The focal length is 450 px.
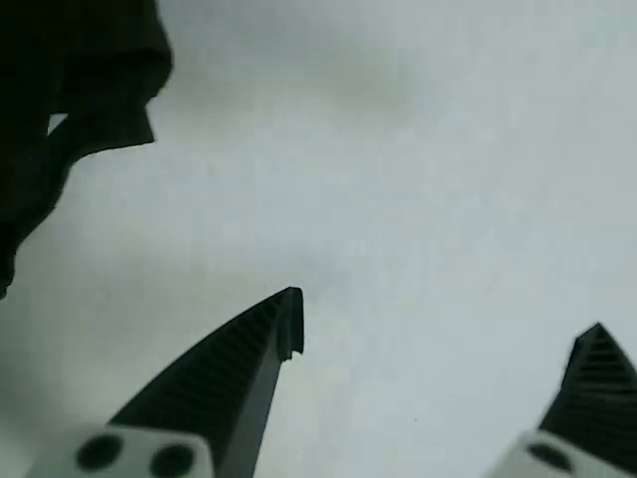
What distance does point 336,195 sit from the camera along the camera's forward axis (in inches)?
7.20

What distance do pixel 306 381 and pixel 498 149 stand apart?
13.6 cm

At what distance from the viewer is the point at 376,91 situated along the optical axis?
0.548 feet

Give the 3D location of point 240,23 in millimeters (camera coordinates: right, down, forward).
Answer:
(-25, -73, 159)

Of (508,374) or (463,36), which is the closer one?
(463,36)

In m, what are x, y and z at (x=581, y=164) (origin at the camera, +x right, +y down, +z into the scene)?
(0.105, -0.026, 0.177)

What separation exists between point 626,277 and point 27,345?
272 millimetres

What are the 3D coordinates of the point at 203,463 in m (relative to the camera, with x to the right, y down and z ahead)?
(-0.017, 0.036, 0.071)

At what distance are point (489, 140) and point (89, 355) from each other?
0.201 m

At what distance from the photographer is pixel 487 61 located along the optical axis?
16.3 cm

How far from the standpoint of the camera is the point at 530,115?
0.557ft

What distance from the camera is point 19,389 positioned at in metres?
0.225

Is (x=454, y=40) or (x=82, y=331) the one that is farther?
(x=82, y=331)

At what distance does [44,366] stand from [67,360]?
0.50 inches

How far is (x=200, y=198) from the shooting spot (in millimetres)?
184

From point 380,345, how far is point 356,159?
0.290 feet

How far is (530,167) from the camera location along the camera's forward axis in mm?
177

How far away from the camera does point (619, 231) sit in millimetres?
187

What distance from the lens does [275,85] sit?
0.167 meters

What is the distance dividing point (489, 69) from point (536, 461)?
137 millimetres
